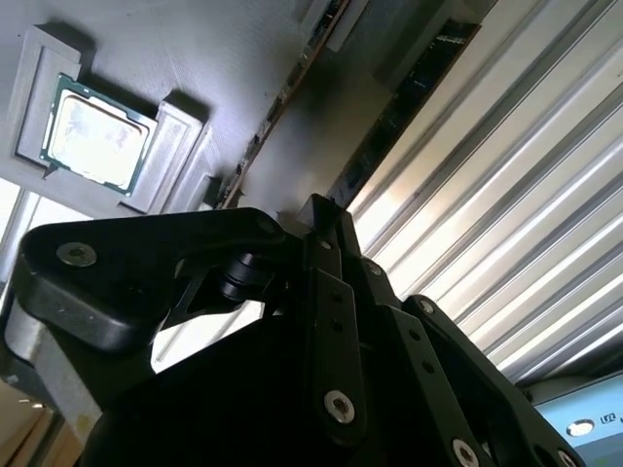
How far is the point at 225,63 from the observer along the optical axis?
15.1 centimetres

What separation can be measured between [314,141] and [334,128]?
10mm

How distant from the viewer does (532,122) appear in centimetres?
17.7

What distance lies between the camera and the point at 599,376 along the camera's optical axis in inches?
10.87

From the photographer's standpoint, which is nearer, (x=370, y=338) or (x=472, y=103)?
(x=370, y=338)

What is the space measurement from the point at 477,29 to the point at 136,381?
5.31 inches

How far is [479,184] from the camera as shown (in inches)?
7.56

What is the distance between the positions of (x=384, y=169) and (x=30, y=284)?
151 millimetres

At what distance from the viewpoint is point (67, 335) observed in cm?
6.6

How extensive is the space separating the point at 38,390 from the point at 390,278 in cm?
17.7

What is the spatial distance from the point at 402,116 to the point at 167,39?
93 millimetres

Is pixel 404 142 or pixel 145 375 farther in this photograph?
pixel 404 142

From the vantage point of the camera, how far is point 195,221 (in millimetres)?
96

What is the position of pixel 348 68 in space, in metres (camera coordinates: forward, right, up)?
(0.156, 0.016, 0.067)

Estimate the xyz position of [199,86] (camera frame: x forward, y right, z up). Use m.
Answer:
(0.155, -0.045, 0.059)

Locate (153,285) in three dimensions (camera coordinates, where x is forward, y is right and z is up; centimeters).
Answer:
(7.4, -3.0, -1.0)

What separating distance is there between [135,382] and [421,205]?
16.2 cm

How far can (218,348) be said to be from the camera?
0.248ft

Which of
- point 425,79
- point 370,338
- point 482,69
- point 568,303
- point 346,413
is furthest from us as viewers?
point 568,303

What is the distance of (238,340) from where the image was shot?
7.9cm

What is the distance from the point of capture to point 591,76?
0.168 metres

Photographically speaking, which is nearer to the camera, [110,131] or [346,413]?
[346,413]

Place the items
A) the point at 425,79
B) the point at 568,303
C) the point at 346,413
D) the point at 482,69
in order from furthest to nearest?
the point at 568,303 > the point at 482,69 > the point at 425,79 > the point at 346,413
